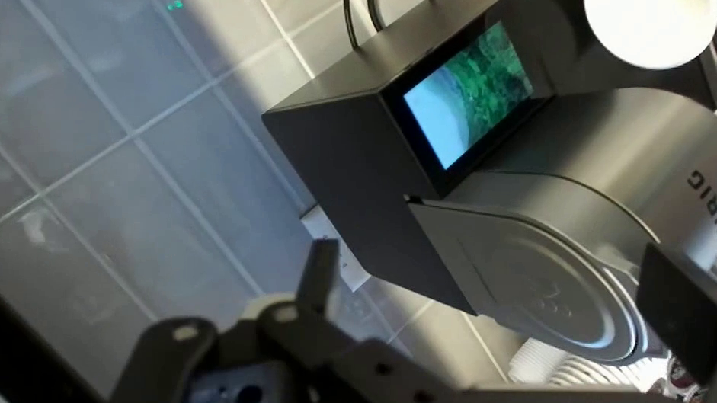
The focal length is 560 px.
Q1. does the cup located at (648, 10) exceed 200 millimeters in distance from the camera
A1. yes

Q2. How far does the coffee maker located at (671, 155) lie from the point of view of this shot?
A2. 295 millimeters

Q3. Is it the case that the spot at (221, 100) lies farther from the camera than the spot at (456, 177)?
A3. yes

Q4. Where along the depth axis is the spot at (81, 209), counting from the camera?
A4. 570 millimeters

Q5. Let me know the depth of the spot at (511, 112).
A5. 378 millimeters

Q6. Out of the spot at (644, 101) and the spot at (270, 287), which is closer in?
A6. the spot at (644, 101)

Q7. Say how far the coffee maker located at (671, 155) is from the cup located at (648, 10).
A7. 113 millimeters

